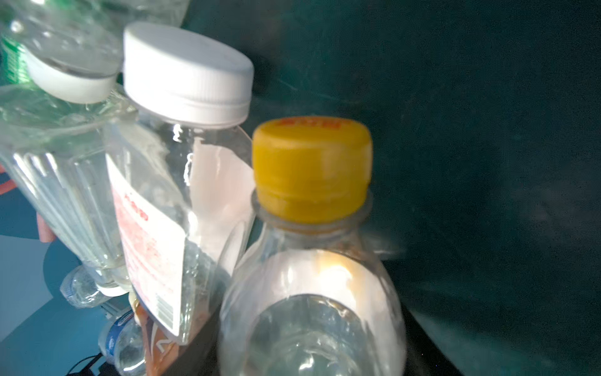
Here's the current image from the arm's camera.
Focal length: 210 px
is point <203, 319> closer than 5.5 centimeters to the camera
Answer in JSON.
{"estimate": false}
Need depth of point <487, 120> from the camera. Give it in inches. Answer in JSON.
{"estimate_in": 2.4}
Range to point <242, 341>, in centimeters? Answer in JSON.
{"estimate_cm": 6.1}
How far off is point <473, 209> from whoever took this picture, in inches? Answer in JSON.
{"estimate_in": 2.7}
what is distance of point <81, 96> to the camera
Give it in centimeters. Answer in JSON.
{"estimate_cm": 9.9}
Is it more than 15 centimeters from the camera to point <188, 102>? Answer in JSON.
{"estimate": false}
